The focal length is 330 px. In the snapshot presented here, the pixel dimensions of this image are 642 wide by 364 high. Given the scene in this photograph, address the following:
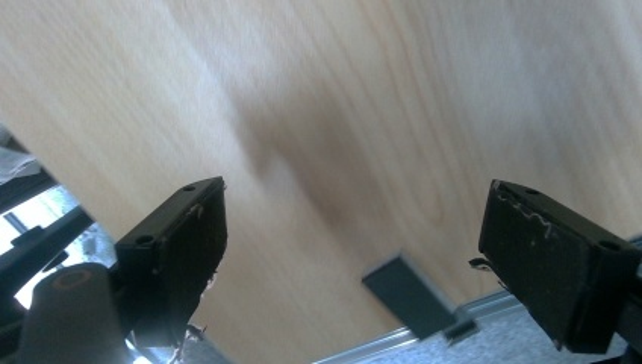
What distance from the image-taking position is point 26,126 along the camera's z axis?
122mm

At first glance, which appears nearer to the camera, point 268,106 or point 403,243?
point 268,106

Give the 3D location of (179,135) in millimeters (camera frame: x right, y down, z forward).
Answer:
(-52, -17, 122)

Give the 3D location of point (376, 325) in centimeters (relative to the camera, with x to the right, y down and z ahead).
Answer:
(2.6, 6.8, 15.6)

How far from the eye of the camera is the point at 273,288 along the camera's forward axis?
149 mm

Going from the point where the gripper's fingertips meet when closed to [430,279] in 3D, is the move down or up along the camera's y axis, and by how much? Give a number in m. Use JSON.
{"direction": "down", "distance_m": 0.036}

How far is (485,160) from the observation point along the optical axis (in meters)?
0.121

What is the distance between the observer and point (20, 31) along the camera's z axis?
10.9 centimetres

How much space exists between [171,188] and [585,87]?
0.153 metres

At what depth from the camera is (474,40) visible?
0.345 feet

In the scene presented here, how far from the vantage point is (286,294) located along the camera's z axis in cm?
15.0

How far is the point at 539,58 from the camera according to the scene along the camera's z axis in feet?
0.350

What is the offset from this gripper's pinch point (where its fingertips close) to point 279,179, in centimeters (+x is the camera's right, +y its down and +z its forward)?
(-2.5, -0.7, 1.5)

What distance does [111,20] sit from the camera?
107 millimetres

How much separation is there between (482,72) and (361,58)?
0.041 m

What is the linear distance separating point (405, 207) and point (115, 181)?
0.115 meters

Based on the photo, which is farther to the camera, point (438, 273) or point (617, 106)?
point (438, 273)

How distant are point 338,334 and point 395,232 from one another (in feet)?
0.205

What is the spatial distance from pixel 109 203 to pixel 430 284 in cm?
14.0

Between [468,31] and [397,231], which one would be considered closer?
[468,31]

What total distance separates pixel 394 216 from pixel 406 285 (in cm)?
3.6

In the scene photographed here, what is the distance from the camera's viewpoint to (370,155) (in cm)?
12.2

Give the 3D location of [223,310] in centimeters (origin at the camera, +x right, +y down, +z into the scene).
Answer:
(-4.6, 6.1, 15.6)

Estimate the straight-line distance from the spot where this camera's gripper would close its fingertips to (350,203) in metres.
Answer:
0.018

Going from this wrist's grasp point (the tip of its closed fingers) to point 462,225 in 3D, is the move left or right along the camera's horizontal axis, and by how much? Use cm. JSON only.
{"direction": "right", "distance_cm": 4.8}
